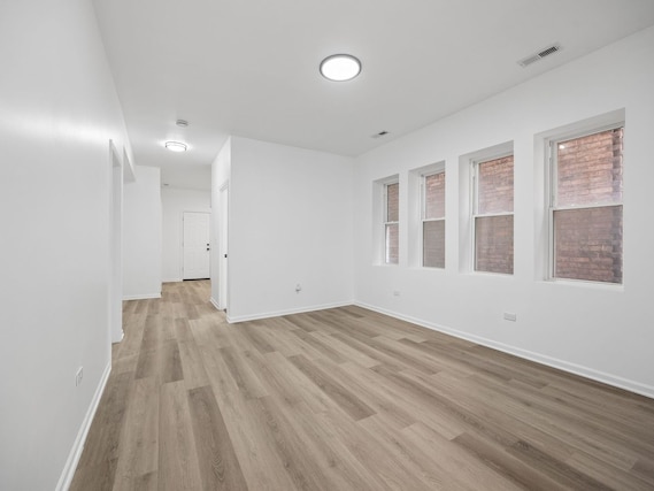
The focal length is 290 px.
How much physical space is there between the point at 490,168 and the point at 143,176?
21.5ft

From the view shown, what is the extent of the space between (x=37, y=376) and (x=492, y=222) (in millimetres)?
3947

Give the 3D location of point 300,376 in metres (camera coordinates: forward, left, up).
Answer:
(2.59, 0.23, -1.17)

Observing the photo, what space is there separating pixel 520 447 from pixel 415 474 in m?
0.69

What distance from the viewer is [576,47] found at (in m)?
2.40

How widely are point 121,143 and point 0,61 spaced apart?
316 cm

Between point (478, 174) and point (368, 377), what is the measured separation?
2795mm

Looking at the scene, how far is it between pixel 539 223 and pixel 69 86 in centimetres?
380

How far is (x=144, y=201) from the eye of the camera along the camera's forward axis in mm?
6195

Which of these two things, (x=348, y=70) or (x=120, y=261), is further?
(x=120, y=261)

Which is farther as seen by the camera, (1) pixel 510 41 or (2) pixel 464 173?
(2) pixel 464 173

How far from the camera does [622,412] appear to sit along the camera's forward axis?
197cm

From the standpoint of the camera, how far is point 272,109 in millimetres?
3561

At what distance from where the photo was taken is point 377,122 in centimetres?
393

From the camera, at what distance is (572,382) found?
2391 mm

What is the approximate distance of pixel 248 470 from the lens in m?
1.52

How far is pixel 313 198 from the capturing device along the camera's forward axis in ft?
16.8

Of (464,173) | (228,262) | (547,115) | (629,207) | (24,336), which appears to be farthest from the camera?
(228,262)

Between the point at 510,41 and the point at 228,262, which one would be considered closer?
the point at 510,41

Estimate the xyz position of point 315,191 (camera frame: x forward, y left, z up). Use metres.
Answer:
(5.13, 0.20, 0.96)

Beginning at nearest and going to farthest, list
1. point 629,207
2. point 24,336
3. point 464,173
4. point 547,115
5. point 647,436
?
point 24,336 < point 647,436 < point 629,207 < point 547,115 < point 464,173

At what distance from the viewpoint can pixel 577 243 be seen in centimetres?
273

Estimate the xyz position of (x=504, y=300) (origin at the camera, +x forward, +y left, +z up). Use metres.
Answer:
(3.09, -1.91, -0.60)
